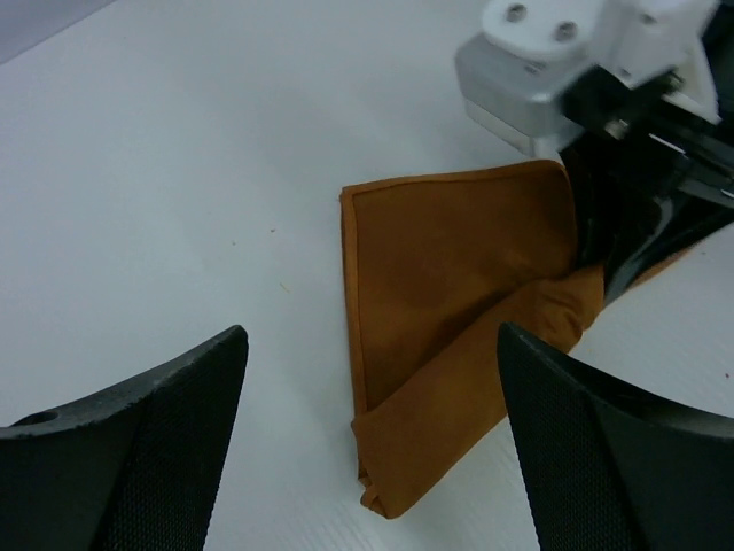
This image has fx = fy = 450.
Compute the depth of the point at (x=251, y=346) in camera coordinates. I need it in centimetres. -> 28.4
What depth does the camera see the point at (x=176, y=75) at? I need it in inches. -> 15.9
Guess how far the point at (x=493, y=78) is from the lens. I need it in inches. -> 5.1
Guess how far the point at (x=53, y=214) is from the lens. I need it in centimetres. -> 35.0
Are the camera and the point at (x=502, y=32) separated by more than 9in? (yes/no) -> no
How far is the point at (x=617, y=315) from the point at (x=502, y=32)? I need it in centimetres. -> 19.8
